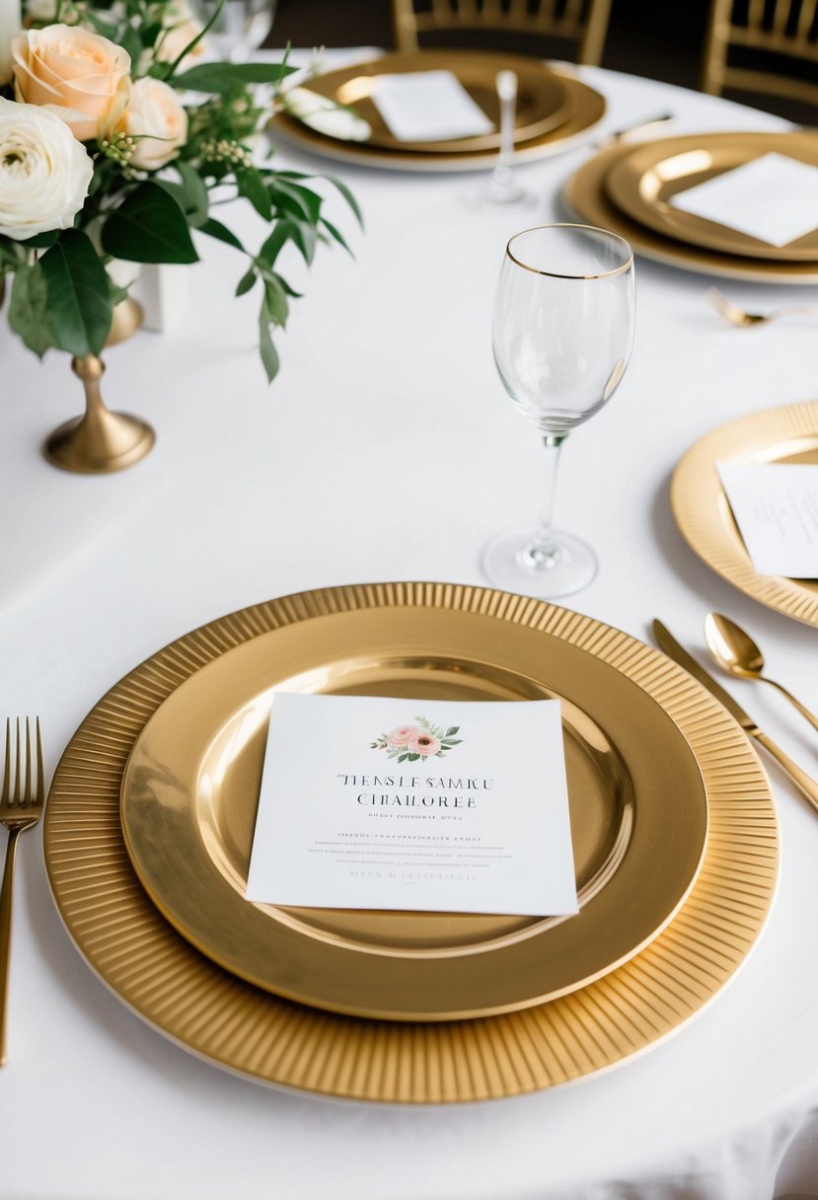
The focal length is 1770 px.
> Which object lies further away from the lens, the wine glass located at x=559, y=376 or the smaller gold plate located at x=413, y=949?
The wine glass
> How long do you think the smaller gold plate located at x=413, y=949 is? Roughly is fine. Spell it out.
Twenty-six centimetres
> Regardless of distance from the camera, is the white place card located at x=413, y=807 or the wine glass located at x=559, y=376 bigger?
The wine glass
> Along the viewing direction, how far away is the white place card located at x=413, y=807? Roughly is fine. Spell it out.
Eighty-one centimetres
